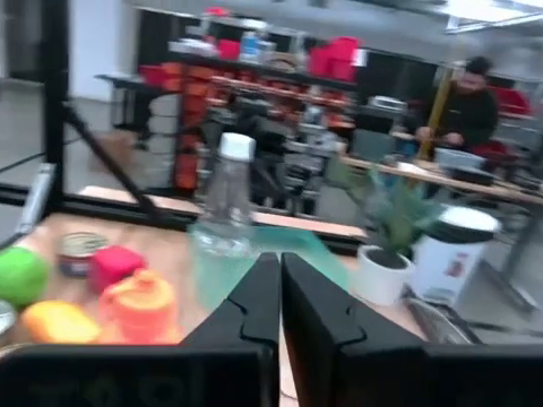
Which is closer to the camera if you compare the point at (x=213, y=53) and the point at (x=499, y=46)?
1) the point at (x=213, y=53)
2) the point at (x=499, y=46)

1) the point at (x=213, y=53)

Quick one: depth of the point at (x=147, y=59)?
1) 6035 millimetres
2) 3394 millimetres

2) 3394 millimetres

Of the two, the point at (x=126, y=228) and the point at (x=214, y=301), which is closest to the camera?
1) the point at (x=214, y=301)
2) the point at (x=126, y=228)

1) the point at (x=214, y=301)

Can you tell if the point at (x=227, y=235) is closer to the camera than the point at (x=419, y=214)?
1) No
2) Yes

2) Yes

